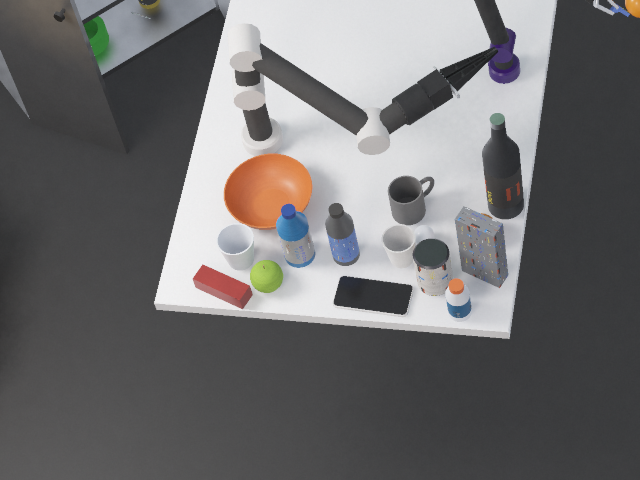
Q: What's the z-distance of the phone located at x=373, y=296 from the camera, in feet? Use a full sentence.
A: In camera coordinates, the phone located at x=373, y=296 has a depth of 13.3 ft.
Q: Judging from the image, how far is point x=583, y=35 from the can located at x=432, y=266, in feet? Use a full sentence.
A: The estimated distance from the can located at x=432, y=266 to point x=583, y=35 is 4.5 ft.
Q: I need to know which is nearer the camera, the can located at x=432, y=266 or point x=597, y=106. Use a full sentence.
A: Looking at the can located at x=432, y=266 and point x=597, y=106, the camera sits closer to the can located at x=432, y=266.
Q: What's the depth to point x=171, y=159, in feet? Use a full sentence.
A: The distance from the camera to point x=171, y=159 comes out to 16.7 ft.
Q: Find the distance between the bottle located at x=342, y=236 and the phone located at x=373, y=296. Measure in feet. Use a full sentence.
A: A string stretched from the bottle located at x=342, y=236 to the phone located at x=373, y=296 would measure 0.5 ft.
